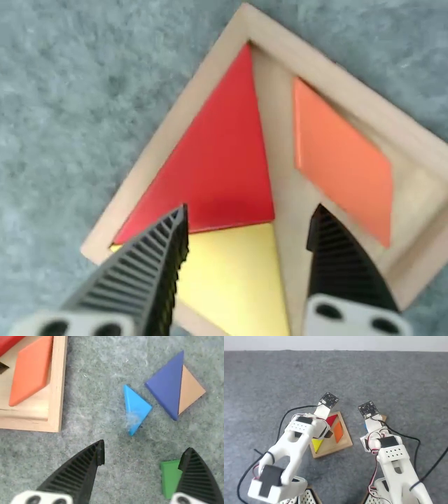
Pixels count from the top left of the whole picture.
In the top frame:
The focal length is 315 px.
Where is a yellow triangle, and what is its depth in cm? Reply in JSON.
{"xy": [234, 274], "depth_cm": 12.9}
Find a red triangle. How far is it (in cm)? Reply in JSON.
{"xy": [211, 161], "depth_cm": 12.3}
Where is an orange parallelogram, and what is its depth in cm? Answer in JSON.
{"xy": [343, 164], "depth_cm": 11.9}
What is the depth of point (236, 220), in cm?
12.5
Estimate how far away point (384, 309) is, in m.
0.075
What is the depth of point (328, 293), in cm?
8.0
